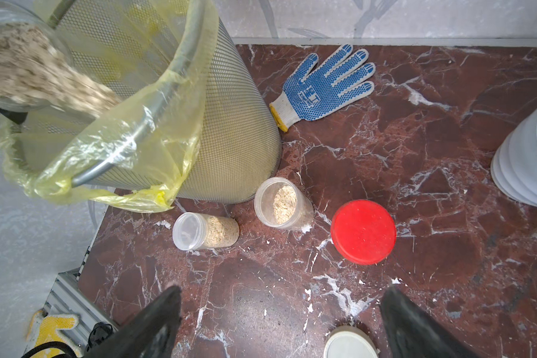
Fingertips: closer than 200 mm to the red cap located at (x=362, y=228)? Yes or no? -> Yes.
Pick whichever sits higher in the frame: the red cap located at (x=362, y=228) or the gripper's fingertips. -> The red cap located at (x=362, y=228).
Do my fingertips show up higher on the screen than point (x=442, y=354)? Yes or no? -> Yes.
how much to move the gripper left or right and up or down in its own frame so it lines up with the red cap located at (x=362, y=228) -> 91 mm to the right, 56 mm down.
